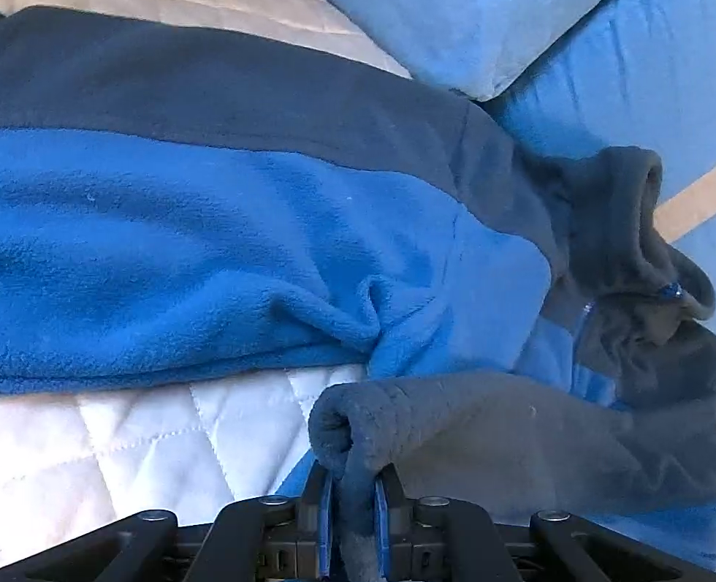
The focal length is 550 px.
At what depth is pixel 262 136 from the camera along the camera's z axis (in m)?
0.257

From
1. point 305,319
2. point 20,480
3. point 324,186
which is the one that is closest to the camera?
point 20,480

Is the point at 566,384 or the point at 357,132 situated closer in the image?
the point at 357,132

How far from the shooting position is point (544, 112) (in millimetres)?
426

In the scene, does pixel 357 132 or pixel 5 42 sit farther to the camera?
pixel 357 132

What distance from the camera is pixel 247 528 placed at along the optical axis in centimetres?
8.4

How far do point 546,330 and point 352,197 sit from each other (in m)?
0.192

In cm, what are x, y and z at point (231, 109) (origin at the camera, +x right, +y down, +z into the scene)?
(-6.2, -9.1, 25.3)

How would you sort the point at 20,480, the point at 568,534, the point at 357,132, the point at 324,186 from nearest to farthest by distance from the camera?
the point at 568,534 → the point at 20,480 → the point at 324,186 → the point at 357,132

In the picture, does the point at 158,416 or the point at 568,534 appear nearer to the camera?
the point at 568,534

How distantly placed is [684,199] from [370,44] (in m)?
0.313

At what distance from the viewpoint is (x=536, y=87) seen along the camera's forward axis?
0.424 m

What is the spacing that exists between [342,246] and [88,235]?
114mm

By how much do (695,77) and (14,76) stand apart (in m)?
0.487

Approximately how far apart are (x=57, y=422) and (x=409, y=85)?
30.2 centimetres

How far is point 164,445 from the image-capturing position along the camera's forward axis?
18.4 centimetres

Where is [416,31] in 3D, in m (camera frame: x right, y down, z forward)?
(0.046, -0.204, 0.386)

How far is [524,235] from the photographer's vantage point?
0.346 metres

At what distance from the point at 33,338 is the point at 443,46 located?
1.167ft

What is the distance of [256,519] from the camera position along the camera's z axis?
8.9 centimetres

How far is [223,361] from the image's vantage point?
20.3 cm

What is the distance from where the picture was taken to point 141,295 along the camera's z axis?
7.57 inches

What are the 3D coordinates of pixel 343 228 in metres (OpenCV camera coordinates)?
(-0.007, -0.030, 0.254)
